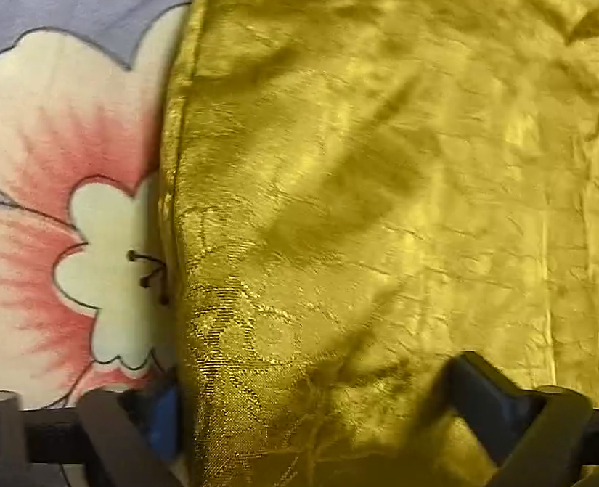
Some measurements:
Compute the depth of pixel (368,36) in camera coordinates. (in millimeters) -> ~155 millimetres.
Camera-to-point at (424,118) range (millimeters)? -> ~162 millimetres.
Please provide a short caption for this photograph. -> A shiny gold cloth lies over a fabric printed with a large flower.
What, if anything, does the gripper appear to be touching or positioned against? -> The shiny gold fabric
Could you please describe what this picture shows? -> The picture shows a close view of wrinkled, shiny gold fabric with a woven pattern, lying beside a printed white and red flower on a lilac cloth, with the dark fingers of a gripper at the lower edge.
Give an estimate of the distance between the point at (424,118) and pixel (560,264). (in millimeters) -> ~82 millimetres.
